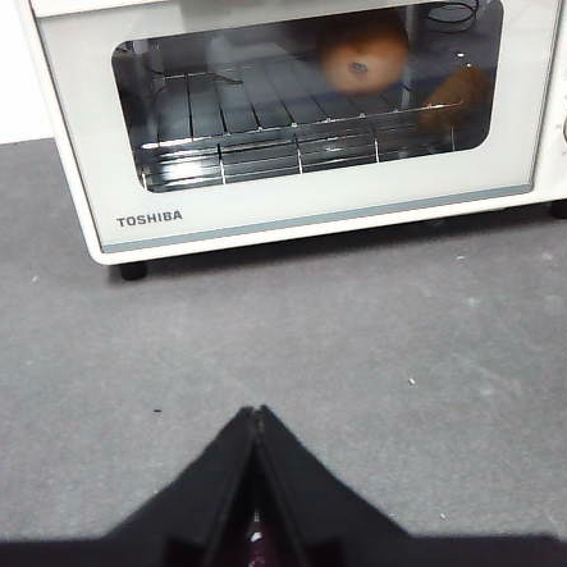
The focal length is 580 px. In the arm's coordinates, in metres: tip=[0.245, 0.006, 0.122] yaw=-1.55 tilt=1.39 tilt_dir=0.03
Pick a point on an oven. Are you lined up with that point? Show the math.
Oven: pixel (321, 211)
Spot straight below the gripper: below the picture
Offset right in the picture: about 0.041 m
Offset up in the picture: about 0.277 m
Picture right, in the arm's axes = (cos(yaw), sin(yaw)) = (cos(-1.55), sin(-1.55)) = (0.021, -1.000)
Picture up, in the arm's axes = (-sin(yaw), cos(yaw)) = (1.000, 0.021)
Move = offset right * picture right + offset up * picture up = 0.041 * (0.021, -1.000) + 0.277 * (1.000, 0.021) = (0.278, -0.035) m
Goal = tip + move = (0.245, 0.006) + (0.278, -0.035) = (0.523, -0.029) m
Length of the move = sqrt(0.278^2 + (-0.035)^2) = 0.280 m
Lined up (within 0.02 m)? 0.280 >= 0.02, so no
